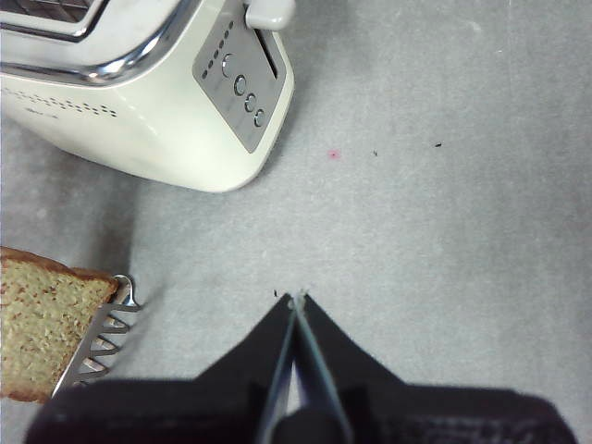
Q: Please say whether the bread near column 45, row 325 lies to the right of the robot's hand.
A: nope
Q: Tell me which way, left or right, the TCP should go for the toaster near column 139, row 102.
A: That's left.
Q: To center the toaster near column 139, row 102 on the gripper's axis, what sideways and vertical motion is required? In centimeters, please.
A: Move 9.1 cm left and 5.0 cm up.
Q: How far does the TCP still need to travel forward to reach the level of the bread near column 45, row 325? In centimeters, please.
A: About 14.4 cm along the axis.
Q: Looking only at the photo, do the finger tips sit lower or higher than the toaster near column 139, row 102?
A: In the photo, the finger tips appear lower than the toaster near column 139, row 102.
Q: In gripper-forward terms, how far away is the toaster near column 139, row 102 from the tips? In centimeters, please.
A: Around 12.7 cm to go.
